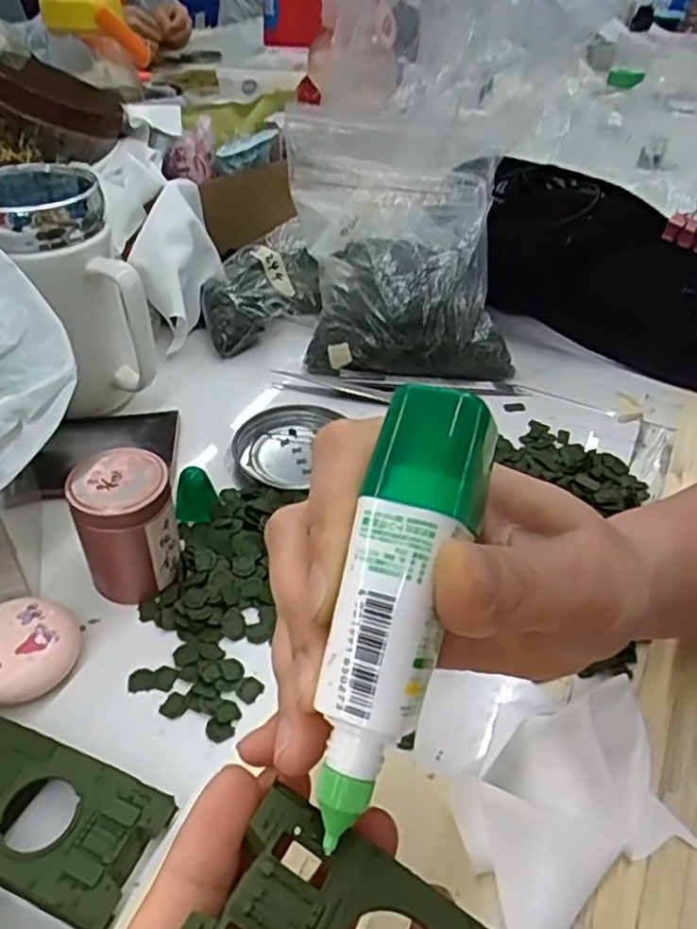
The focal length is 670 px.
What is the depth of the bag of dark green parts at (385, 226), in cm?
48.8
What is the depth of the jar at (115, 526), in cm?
32.4
